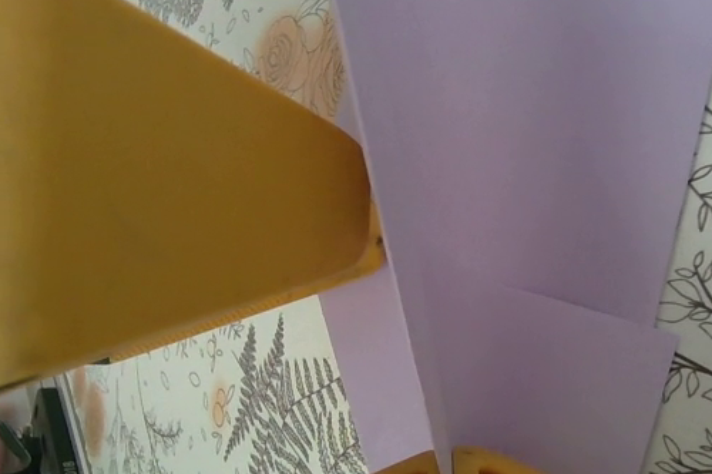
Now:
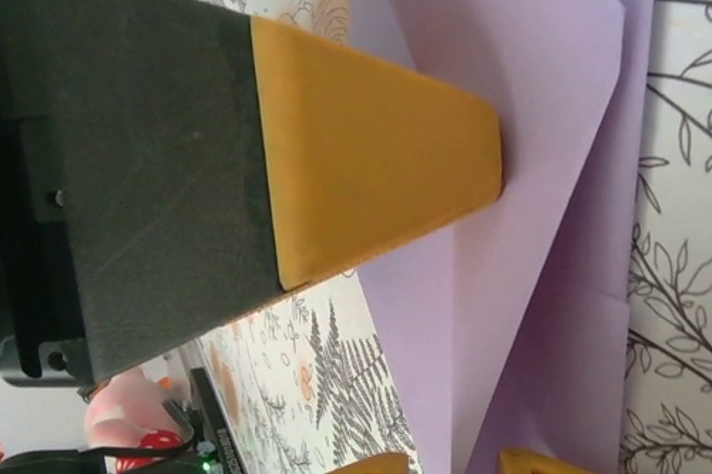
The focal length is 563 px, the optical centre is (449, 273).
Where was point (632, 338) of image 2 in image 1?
[680, 362]
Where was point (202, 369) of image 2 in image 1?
[56, 389]
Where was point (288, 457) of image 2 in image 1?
out of view
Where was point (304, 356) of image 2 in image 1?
[224, 376]
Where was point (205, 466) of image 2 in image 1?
out of view
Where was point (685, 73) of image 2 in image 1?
out of view
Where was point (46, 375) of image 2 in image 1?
moved
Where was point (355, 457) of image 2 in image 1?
out of view
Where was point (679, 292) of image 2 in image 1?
out of view
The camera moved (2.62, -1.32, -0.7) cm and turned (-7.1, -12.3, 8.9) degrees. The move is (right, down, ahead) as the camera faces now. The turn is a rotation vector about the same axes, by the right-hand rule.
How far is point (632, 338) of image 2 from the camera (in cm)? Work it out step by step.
Same point in image 1: (680, 362)
Lens distortion: small
Without the rotation = (680, 362) rotated by (7.1, 12.3, -8.9) degrees = (842, 247)
Shift in x = 842 - 632 = 210 px
Pixels from centre = 842 - 449 = 393 px
Depth = (focal length * move right - pixels from centre * move ahead) / shift = (563 * 2.62 - 393 * (-0.7)) / 210 = (1475.06 - (-275.1)) / 210 = 1750.16 / 210 = 8.3 cm
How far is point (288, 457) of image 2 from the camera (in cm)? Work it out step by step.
Same point in image 1: out of view, so can't triangulate
Depth ~ 26.1 cm
